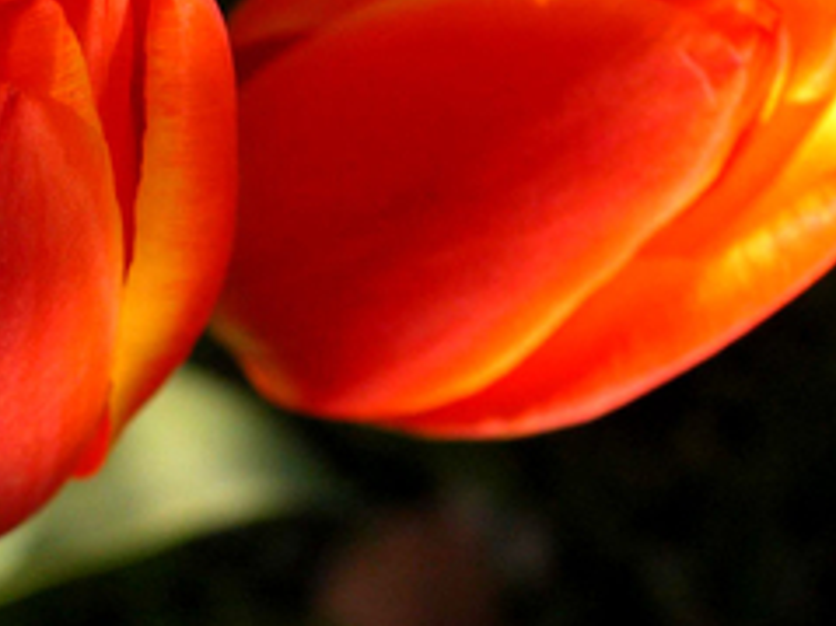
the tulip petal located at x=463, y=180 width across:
0.031 metres
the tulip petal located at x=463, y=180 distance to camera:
0.223 metres
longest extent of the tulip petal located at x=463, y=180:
0.051 metres
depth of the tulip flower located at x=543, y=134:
0.220 metres
